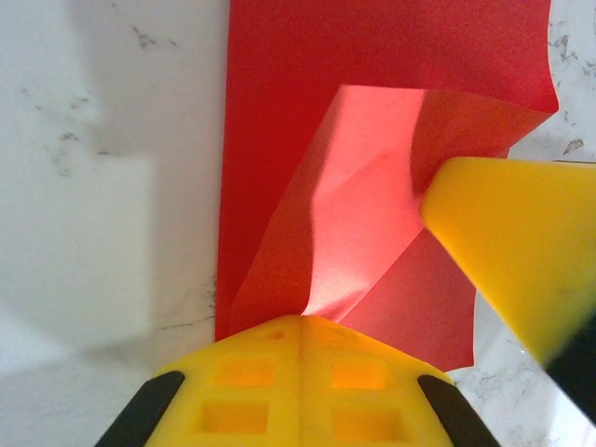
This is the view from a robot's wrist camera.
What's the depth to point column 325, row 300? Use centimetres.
9.4 cm
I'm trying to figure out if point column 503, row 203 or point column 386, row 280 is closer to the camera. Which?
Point column 503, row 203
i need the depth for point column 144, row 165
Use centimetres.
6.3 cm
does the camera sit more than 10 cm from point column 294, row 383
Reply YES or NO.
NO
